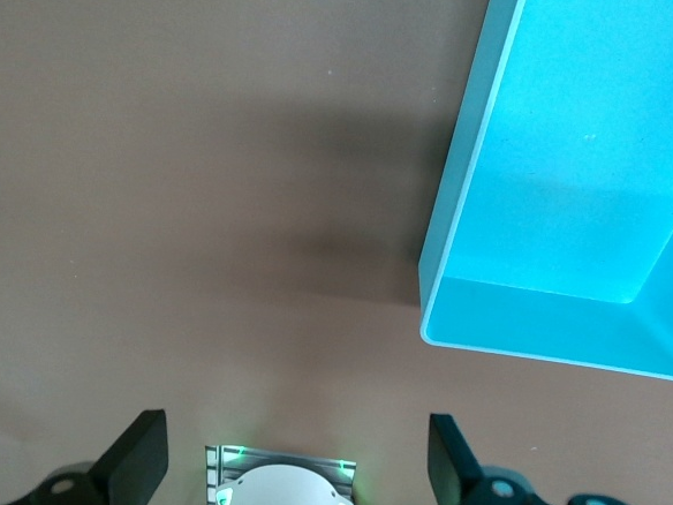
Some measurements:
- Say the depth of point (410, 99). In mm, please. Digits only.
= 367
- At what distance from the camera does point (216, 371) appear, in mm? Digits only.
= 506
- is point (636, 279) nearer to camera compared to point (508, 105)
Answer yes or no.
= no
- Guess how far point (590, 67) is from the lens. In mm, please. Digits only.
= 351
